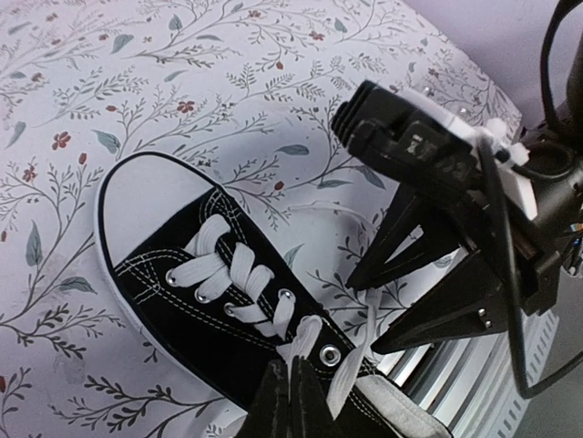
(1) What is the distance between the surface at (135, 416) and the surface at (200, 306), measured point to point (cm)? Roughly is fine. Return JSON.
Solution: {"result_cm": 9}
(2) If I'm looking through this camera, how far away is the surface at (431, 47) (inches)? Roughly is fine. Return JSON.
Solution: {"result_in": 15}
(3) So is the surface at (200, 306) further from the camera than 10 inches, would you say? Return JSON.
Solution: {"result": false}
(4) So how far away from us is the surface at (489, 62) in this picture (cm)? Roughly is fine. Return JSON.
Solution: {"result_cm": 41}
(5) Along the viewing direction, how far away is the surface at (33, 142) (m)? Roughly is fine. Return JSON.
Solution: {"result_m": 0.18}
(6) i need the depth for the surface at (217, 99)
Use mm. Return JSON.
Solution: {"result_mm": 238}
